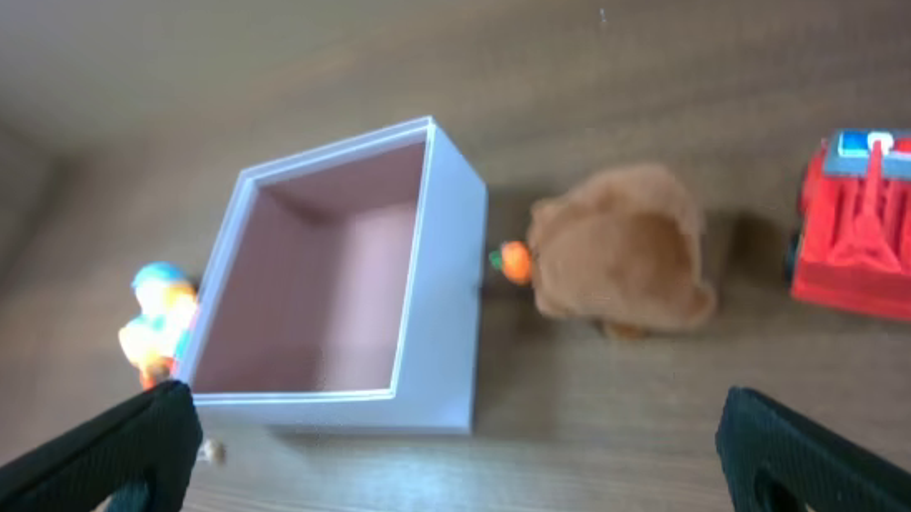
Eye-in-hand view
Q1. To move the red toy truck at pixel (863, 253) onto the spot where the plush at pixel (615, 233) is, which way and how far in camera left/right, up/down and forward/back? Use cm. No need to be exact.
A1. 9 cm left / 1 cm up / 4 cm forward

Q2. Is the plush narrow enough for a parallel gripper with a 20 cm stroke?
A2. yes

